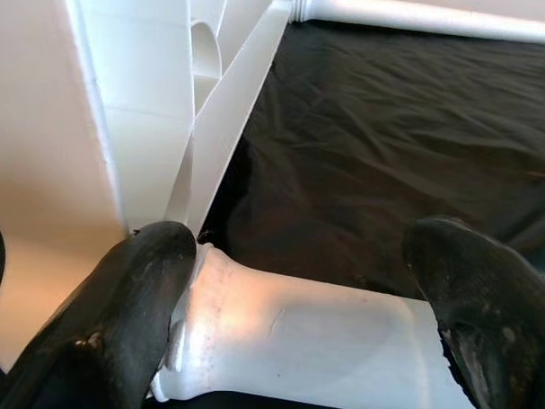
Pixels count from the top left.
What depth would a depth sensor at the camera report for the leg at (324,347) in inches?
Roughly 4.2 in
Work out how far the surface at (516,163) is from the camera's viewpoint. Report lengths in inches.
Roughly 9.2 in
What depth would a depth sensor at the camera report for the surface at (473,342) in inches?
Roughly 2.7 in
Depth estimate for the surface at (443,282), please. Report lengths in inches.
Roughly 3.2 in
